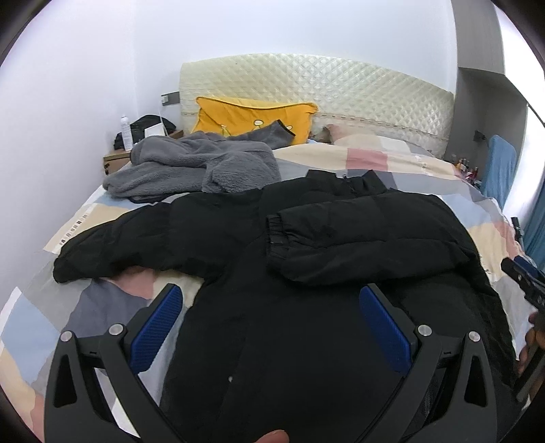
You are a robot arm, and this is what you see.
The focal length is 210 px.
Question: How far from the camera would you say the point at <199, 247> is, in millimeters?
Answer: 307 mm

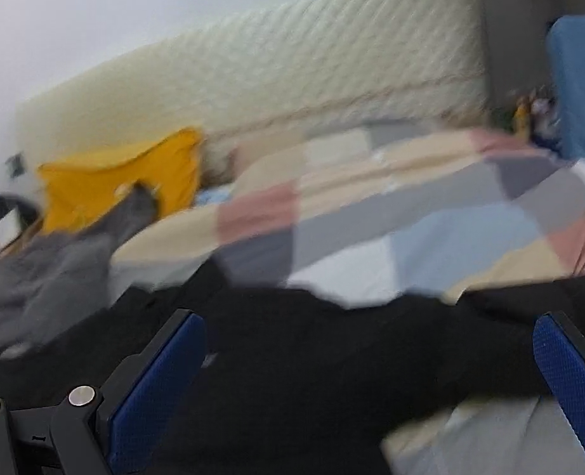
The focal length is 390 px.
Question: How far from the camera would you say the point at <377, 456> is, in millimeters?
Answer: 329 mm

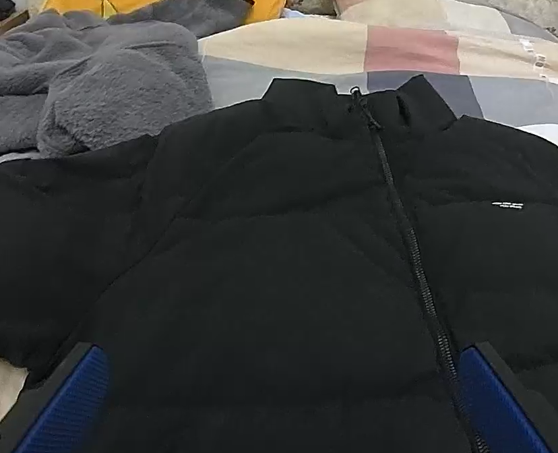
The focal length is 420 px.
Question: How far from the camera would you say the point at <238, 129> is, in millimeters?
Answer: 374 mm

